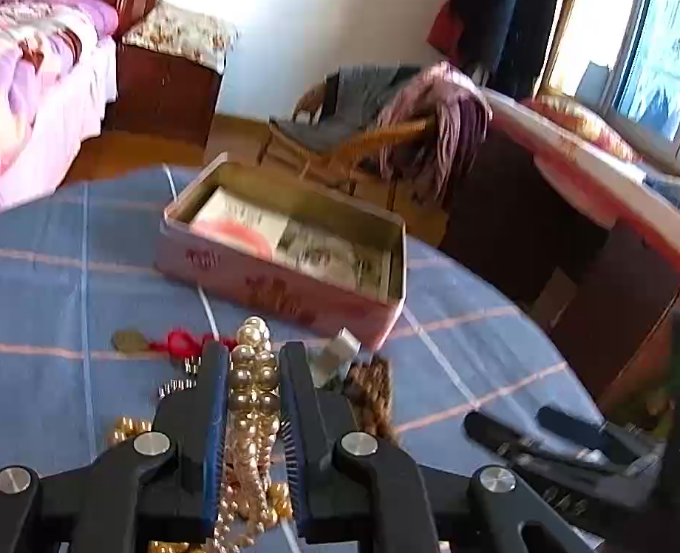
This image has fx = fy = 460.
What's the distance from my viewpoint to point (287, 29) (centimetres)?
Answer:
223.8 centimetres
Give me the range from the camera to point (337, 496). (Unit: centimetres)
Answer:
7.5 centimetres
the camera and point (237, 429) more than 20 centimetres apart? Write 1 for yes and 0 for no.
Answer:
0
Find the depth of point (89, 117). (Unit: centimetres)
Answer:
138.4 centimetres
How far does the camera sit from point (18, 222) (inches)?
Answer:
11.6 inches
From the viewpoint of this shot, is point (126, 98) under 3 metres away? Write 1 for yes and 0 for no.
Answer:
1
